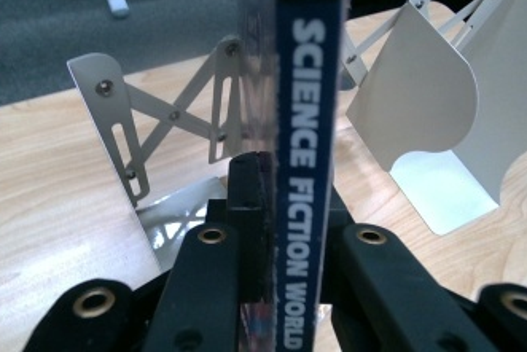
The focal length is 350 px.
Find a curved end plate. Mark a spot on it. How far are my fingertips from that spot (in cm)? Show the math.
Where the fingertips would meet: pixel (267, 184), depth ≈ 11.4 cm
Curved end plate: pixel (432, 99), depth ≈ 25.4 cm
Forward = object depth - fingertip depth = 25.4 - 11.4 = 14.0 cm
Right of the fingertips ≈ 13.5 cm
Down from the fingertips ≈ -5.3 cm
Straight-line distance = sqrt(forward^2 + right^2 + down^2) = sqrt(14.0^2 + 13.5^2 + (-5.3)^2) = 20.2 cm
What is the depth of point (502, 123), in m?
0.314
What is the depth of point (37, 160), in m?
0.321
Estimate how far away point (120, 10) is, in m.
1.390
